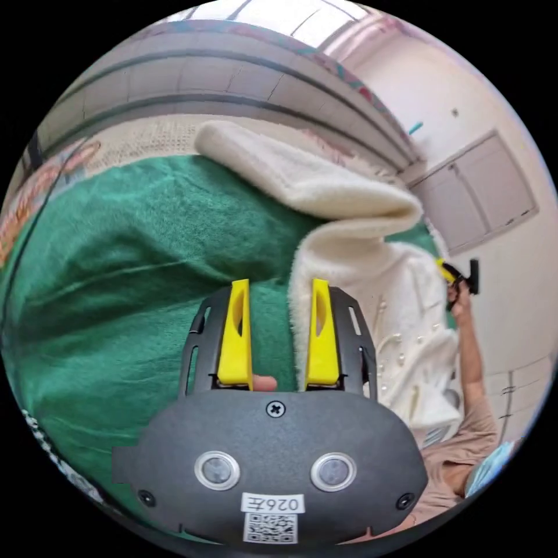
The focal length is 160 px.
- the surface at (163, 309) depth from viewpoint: 12.6 cm.
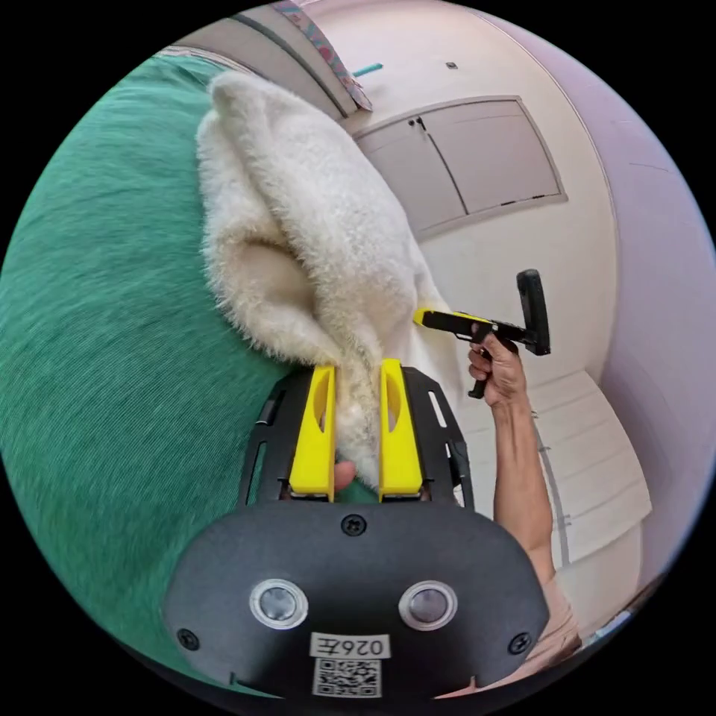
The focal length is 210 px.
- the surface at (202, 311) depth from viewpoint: 7.7 cm.
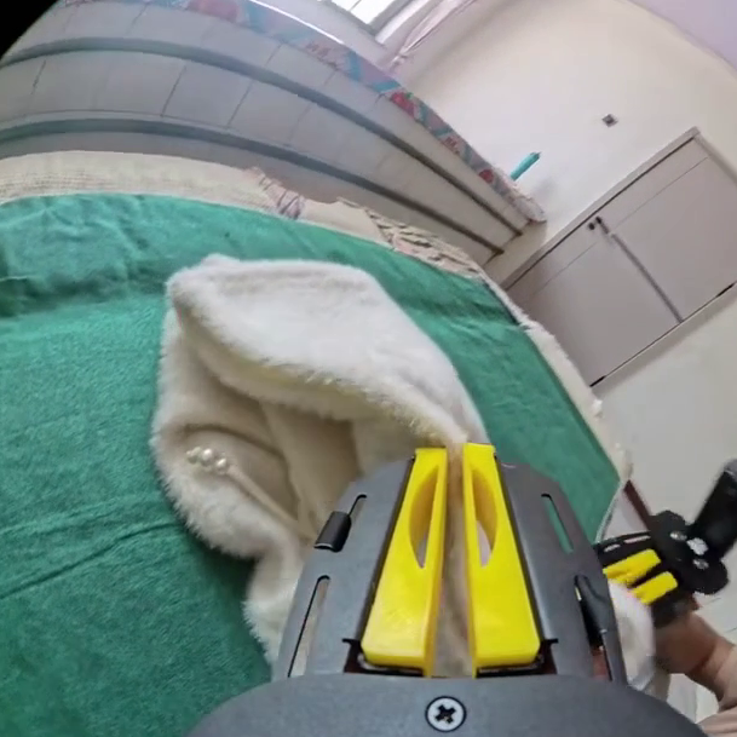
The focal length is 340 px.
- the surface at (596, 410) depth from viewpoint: 87.2 cm.
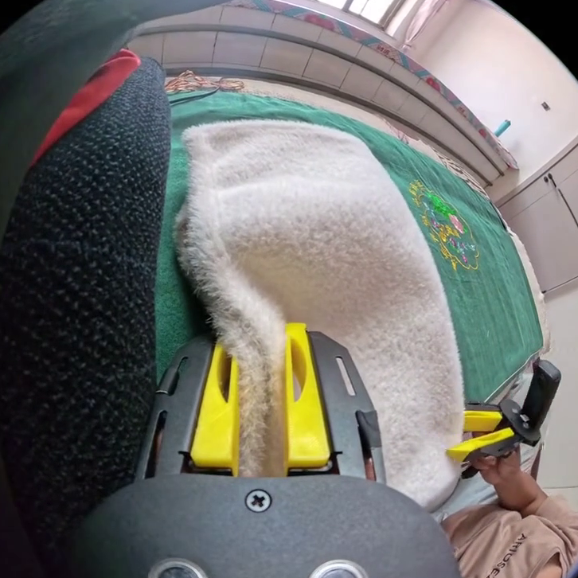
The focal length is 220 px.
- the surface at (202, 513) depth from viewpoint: 3.2 cm.
